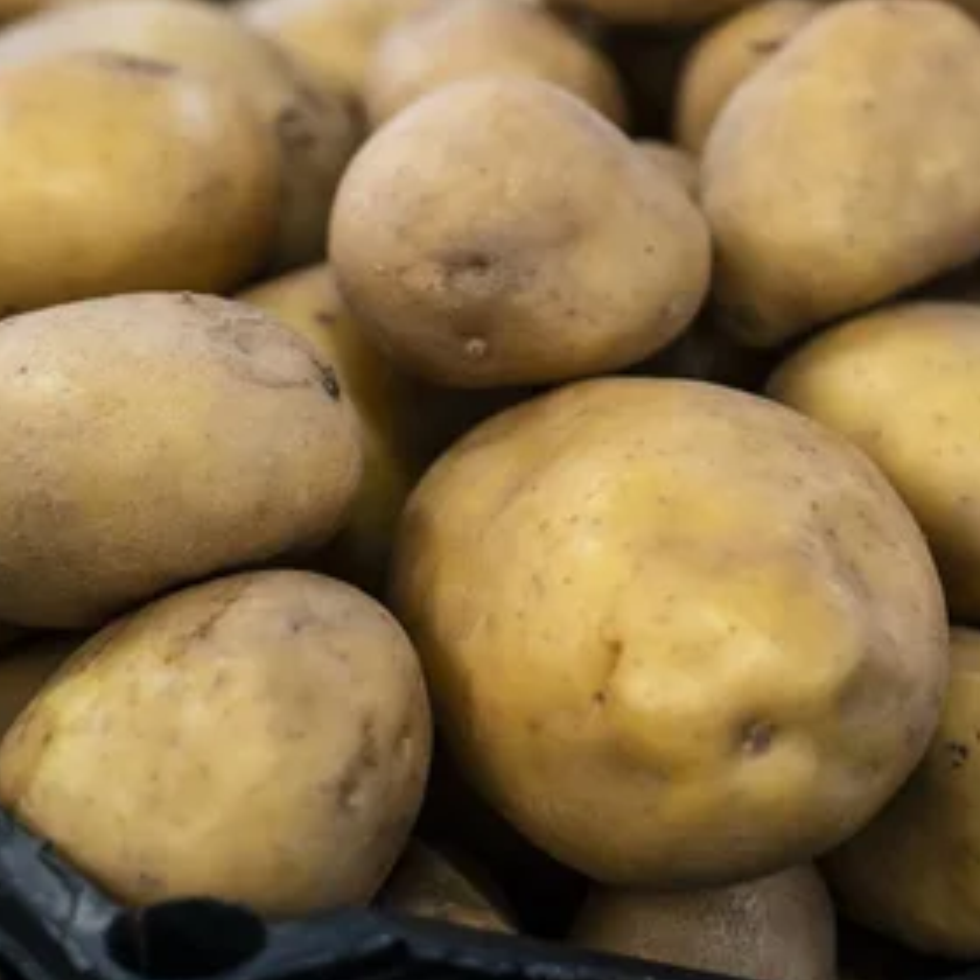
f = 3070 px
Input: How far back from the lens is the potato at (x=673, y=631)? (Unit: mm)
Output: 494 millimetres
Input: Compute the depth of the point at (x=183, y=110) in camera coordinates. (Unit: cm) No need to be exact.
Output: 61 centimetres
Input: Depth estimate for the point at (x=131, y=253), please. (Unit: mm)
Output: 589 millimetres
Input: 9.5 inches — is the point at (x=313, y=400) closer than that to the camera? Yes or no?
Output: No
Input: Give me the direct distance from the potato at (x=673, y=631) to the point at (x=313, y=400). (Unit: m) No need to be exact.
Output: 0.08 metres
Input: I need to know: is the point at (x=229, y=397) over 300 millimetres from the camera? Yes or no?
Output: Yes
